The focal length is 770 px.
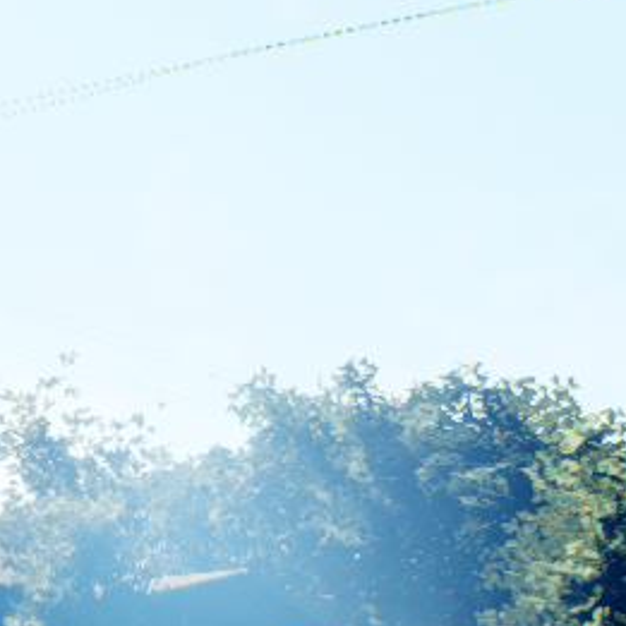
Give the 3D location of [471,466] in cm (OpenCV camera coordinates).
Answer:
(1451, 1534, 7616)

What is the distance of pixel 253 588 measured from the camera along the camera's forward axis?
33.5 meters

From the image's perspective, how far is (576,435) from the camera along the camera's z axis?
40.0ft

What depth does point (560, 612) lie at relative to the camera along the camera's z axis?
389 inches

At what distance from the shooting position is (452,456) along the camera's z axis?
264 feet

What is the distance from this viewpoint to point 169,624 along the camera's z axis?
1400 inches

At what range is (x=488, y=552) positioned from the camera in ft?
237

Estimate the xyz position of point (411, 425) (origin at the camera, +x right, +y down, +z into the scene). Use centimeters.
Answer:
(961, 1239, 8214)

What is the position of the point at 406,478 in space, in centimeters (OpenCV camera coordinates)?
(931, 1784, 8156)

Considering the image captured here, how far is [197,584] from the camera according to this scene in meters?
31.5

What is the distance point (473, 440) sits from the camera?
271 ft

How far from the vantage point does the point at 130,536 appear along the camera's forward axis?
230ft

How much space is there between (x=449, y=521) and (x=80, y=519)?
216 ft
